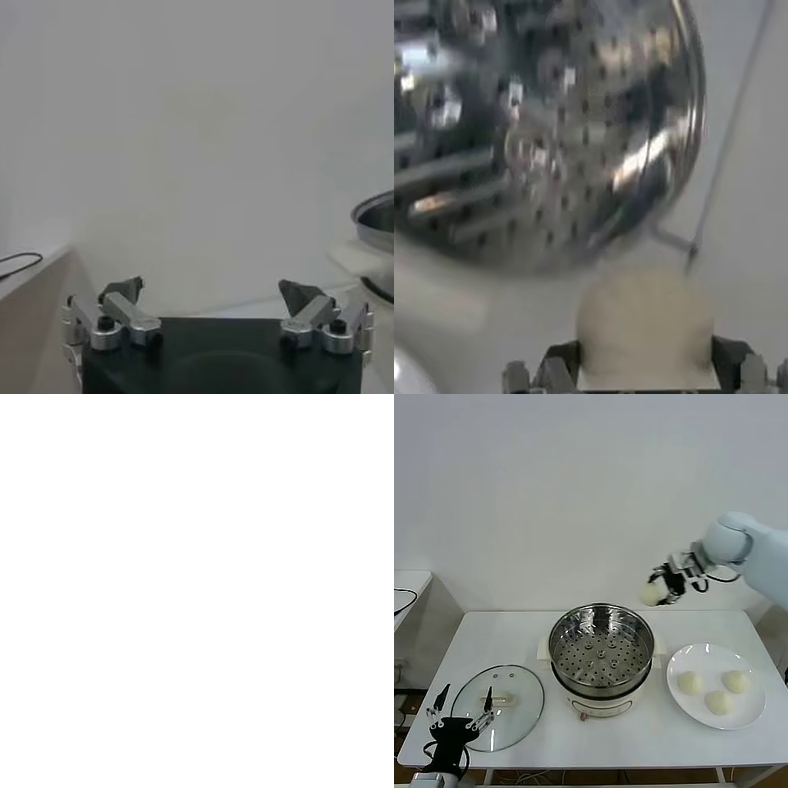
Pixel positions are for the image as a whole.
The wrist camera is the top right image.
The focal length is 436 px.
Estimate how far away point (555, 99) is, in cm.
36.5
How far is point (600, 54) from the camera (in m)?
0.373
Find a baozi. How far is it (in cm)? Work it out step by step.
Pixel: (642, 326)
Endpoints: (576, 328), (712, 328)
Size in pixels = 712 - 576 = 136 px
True size ~ 7.3 cm
Depth = focal length * true size / size in pixels = 436 * 7.3 / 136 = 23.4 cm
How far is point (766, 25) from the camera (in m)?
0.654
